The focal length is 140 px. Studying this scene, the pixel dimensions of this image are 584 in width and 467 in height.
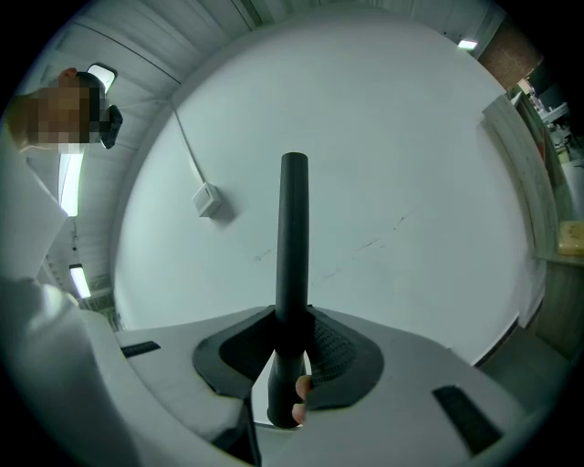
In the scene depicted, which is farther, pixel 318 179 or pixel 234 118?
pixel 234 118

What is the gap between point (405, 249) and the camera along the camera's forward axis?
0.300 metres

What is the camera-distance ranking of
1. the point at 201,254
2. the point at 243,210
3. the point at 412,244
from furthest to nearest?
the point at 201,254 > the point at 243,210 > the point at 412,244

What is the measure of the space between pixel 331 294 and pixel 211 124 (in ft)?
2.623

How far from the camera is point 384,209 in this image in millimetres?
312

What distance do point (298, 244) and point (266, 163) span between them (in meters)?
0.385

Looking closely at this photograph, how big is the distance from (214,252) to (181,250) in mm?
222

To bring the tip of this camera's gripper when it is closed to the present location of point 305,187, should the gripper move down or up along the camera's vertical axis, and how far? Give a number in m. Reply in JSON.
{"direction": "up", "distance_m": 0.088}

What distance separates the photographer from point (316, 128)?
347mm

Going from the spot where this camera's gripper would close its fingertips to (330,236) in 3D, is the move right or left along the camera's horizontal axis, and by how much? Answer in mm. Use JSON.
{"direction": "right", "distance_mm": 107}

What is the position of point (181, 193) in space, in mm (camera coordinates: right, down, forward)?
(-496, -185, 501)

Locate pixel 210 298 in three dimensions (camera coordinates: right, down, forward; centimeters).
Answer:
(-32.6, 25.2, 47.2)

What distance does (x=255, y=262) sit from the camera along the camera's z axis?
0.410 meters

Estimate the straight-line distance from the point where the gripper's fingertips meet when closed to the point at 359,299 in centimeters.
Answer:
32.0

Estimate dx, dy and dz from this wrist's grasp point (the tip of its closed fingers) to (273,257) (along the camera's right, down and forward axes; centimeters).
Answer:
(-4.9, 1.2, 28.8)

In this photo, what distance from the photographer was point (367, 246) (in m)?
0.328

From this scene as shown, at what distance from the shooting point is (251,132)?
40.2cm

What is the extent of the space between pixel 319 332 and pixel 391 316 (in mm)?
390

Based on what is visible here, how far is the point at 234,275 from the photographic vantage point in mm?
432

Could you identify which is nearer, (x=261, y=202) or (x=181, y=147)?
(x=261, y=202)

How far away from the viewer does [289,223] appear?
9.2 centimetres

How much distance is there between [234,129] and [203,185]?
0.795ft

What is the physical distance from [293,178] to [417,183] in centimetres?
39.6

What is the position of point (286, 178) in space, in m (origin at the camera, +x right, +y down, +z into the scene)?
(-0.004, -0.042, 0.097)

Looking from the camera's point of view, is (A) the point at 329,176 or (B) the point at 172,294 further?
(B) the point at 172,294

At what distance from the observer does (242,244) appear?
16.53 inches

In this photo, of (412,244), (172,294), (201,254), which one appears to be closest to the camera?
(412,244)
